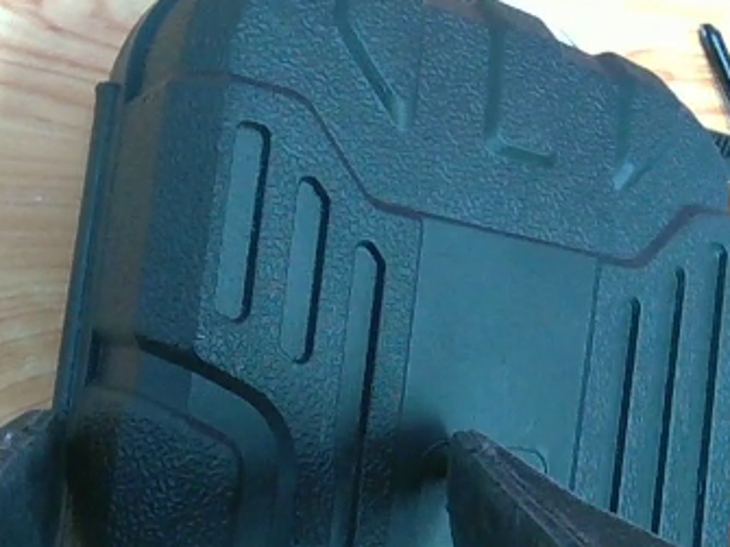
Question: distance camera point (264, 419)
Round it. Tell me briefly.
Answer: The camera's distance to point (264, 419) comes out to 5 inches.

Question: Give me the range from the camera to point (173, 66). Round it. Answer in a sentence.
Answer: The estimated depth of point (173, 66) from the camera is 5 inches.

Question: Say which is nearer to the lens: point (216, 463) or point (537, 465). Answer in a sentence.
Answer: Between point (216, 463) and point (537, 465), the one more in the foreground is point (216, 463).

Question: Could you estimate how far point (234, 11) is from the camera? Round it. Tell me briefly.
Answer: Point (234, 11) is at a depth of 5 inches.

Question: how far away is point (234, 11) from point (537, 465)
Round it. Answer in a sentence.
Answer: The real-world distance between point (537, 465) and point (234, 11) is approximately 4 inches.

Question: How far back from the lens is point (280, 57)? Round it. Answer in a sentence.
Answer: From where the picture was taken, point (280, 57) is about 5 inches away.

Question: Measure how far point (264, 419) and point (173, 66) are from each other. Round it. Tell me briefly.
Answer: The straight-line distance between point (264, 419) and point (173, 66) is 2 inches.

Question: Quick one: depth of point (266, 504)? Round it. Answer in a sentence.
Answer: In this image, the depth of point (266, 504) is roughly 5 inches.

